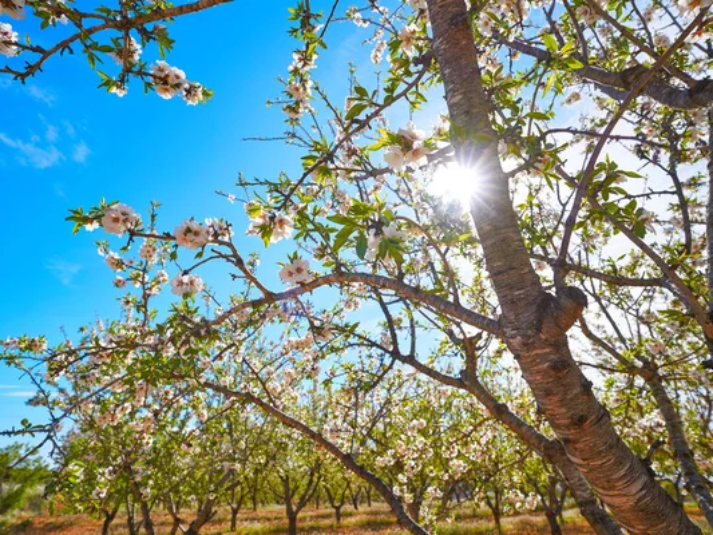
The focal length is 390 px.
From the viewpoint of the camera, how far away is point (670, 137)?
3.68 metres

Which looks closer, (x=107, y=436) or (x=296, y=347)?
(x=296, y=347)

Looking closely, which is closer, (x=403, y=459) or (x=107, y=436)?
(x=107, y=436)

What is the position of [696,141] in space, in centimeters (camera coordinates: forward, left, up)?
(421, -359, 134)

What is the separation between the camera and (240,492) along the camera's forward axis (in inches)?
1017

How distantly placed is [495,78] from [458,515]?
27.8 metres

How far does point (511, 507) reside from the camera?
1771cm

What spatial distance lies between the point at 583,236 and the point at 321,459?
12.8 m

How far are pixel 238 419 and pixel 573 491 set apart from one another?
8.63 meters

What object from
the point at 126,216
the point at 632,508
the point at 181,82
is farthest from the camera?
the point at 181,82

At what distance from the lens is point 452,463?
8.94 m

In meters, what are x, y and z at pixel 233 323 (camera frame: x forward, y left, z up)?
(3.24, 1.04, -0.47)

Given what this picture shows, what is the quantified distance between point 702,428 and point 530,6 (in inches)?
247

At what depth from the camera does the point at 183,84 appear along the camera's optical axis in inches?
106

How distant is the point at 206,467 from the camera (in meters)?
9.06

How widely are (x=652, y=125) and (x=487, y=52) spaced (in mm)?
2307

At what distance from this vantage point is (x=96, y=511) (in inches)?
127

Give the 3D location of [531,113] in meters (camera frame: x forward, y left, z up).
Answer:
(1.65, -0.73, 0.65)

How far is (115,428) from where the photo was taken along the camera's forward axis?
21.7 ft

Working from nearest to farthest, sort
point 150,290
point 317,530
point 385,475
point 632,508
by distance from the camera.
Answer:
point 632,508
point 150,290
point 385,475
point 317,530

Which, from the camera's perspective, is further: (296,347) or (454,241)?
(296,347)

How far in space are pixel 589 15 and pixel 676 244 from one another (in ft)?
6.98

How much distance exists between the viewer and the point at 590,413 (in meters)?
1.37
